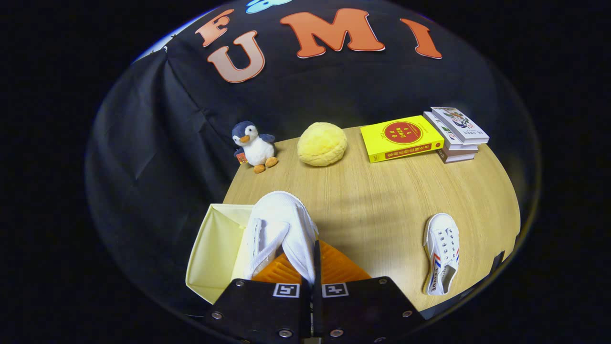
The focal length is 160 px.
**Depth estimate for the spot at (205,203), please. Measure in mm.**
775

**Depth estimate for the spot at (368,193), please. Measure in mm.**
393

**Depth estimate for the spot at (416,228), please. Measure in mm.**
283

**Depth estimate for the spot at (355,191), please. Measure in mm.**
408

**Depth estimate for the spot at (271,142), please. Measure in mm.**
575

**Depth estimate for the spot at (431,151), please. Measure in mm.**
408

